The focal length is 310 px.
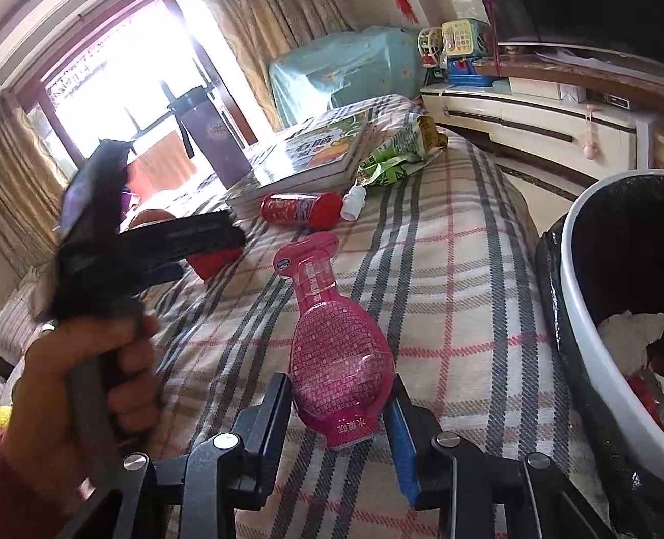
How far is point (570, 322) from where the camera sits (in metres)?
0.092

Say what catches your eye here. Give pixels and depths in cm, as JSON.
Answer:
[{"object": "small white bottle", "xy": [355, 201], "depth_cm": 24.9}, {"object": "cloth-covered table", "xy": [469, 277], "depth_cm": 14.9}, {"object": "red tube", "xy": [301, 208], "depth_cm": 25.4}, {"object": "pink plastic bottle", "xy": [332, 349], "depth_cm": 11.5}, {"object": "white trash bin", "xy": [596, 358], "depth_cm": 7.2}]

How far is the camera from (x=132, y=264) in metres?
0.149

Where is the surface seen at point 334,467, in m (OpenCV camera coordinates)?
(0.001, 0.079, 0.108)

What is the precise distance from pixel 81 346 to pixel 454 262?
0.681ft

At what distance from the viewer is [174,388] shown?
181 millimetres

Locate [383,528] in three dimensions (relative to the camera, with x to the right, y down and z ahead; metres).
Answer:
(0.019, 0.091, 0.082)

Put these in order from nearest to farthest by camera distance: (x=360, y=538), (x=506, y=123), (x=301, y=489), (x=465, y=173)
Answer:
(x=360, y=538) < (x=301, y=489) < (x=465, y=173) < (x=506, y=123)

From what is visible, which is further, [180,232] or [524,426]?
[180,232]

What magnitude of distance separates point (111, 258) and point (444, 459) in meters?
0.174

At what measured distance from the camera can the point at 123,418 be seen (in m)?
0.139

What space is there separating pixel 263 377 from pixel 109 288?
0.098 meters

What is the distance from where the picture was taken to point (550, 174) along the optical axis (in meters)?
0.959

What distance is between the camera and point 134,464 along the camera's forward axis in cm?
5.8

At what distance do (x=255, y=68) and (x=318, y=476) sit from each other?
2502 mm

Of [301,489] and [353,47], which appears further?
[353,47]

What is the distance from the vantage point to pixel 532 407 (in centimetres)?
8.8

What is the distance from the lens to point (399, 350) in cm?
14.1
